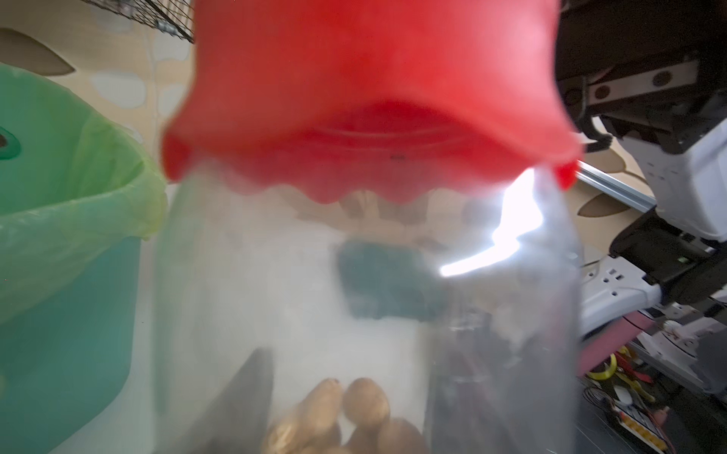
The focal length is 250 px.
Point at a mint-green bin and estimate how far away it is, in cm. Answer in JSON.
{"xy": [81, 183], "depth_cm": 22.4}
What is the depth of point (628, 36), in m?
0.136
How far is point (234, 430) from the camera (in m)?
0.254
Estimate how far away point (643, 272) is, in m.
0.337
